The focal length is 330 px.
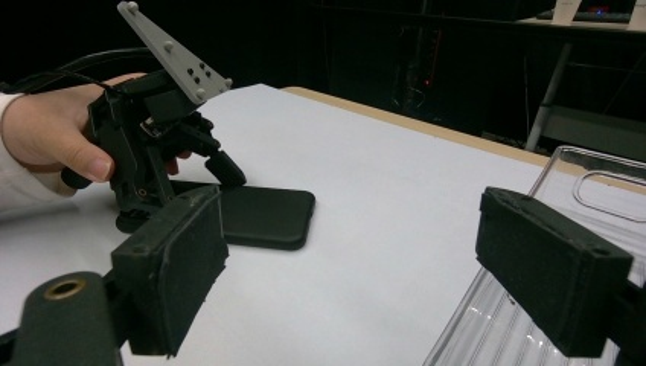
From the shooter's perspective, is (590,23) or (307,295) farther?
(590,23)

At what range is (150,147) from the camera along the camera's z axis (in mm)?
247

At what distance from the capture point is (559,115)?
56.44 inches

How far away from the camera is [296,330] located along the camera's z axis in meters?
0.205

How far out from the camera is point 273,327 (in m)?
0.206

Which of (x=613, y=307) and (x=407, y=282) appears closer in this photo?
(x=613, y=307)

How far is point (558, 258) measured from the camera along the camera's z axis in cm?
7.0

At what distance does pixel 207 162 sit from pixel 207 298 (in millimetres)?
141

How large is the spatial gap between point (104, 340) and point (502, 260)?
91mm

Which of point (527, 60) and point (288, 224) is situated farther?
point (527, 60)

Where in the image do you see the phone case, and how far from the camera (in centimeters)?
(267,218), 28.5 centimeters

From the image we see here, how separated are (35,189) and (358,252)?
0.270 metres

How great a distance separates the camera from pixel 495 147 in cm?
49.5

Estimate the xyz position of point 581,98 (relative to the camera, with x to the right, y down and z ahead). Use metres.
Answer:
(1.298, -0.421, 1.646)

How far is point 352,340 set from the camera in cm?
19.9

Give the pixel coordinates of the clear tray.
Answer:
(610, 189)

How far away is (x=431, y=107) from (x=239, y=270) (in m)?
2.086

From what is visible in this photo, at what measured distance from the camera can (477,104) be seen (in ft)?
5.457

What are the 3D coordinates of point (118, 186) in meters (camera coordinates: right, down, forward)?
(-0.144, 0.003, 0.232)
